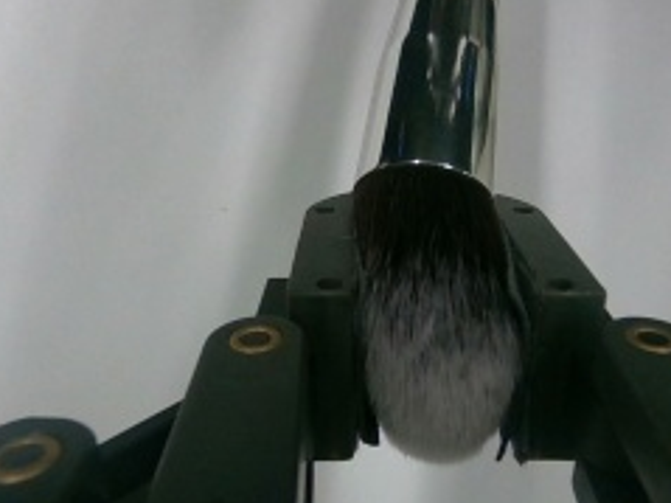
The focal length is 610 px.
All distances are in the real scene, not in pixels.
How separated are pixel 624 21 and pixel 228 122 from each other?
13.7 cm

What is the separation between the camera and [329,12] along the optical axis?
0.196m

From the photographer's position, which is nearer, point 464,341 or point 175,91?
point 464,341

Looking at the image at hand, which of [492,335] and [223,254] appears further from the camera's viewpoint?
[223,254]

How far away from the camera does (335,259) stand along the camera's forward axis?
0.091 meters

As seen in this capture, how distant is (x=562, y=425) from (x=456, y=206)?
3.4cm

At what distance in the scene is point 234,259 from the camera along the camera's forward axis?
6.88 inches

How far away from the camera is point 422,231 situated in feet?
0.276

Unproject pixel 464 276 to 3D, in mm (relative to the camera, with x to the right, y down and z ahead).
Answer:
(18, 3, 82)

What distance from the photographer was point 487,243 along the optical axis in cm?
8.4

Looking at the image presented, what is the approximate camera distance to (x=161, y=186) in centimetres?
17.9

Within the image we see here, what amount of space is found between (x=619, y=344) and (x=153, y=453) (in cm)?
5.8

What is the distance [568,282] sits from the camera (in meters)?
0.081

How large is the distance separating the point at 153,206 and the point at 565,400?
13.2cm

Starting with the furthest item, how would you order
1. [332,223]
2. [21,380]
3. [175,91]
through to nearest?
[175,91], [21,380], [332,223]

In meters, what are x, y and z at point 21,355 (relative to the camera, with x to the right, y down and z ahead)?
(-0.083, 0.028, 0.166)

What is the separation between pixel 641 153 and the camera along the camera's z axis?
19.0 cm

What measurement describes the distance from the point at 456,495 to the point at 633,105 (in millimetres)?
135

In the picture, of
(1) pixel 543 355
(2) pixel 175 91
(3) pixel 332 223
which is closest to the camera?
(1) pixel 543 355

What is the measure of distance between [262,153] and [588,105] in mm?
105

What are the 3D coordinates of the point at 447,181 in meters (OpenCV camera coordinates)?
(0.015, -0.010, 0.083)

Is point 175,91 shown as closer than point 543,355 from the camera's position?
No

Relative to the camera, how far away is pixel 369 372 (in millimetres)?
83
